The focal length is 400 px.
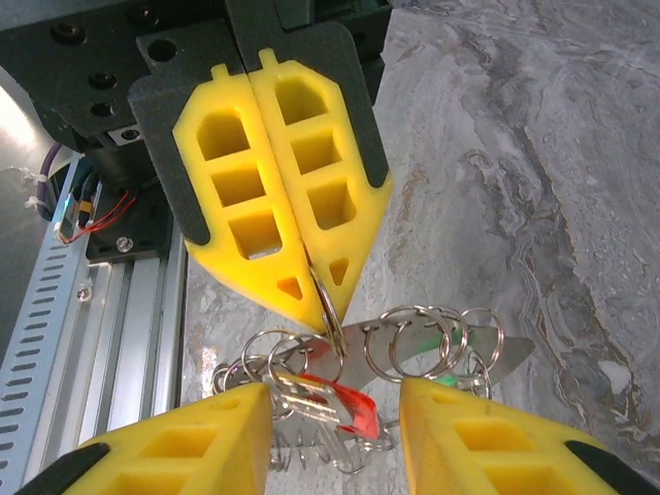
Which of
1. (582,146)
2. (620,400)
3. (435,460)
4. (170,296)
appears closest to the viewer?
(435,460)

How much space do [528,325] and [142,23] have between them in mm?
290

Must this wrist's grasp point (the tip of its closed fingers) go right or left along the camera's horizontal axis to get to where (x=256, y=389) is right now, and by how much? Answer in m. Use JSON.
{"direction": "left", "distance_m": 0.017}

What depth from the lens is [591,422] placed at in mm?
250

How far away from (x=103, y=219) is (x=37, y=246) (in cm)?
7.2

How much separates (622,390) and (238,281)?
0.282 meters

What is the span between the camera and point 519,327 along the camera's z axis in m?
0.288

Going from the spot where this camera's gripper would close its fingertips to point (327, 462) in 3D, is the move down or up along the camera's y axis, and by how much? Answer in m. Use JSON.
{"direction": "down", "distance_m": 0.096}

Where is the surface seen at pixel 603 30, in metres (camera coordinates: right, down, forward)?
(0.338, -0.270, 0.495)

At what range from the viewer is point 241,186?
3.75 inches

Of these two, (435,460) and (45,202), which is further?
(45,202)

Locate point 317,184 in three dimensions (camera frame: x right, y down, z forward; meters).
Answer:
(-0.003, -0.015, 0.093)

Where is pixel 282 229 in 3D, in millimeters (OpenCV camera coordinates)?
(-11, -4, 93)

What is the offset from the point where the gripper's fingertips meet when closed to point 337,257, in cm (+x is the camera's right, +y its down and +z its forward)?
(0.0, -3.3, 0.3)

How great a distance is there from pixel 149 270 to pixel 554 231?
0.341 m

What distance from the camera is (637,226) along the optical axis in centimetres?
33.0

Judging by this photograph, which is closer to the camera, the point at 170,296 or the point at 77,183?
the point at 170,296

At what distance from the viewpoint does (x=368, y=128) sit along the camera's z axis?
0.095 meters

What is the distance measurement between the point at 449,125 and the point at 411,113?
4.2 cm

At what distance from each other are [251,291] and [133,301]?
0.272m

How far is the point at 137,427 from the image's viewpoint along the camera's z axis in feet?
0.233

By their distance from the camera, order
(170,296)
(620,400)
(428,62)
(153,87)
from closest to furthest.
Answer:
(153,87)
(620,400)
(170,296)
(428,62)

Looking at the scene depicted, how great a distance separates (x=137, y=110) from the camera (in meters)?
0.086

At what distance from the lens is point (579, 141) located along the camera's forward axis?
38.9 centimetres

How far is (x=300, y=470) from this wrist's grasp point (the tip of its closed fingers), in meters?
0.184

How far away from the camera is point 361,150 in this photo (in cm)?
9.5

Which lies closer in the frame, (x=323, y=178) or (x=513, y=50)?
(x=323, y=178)
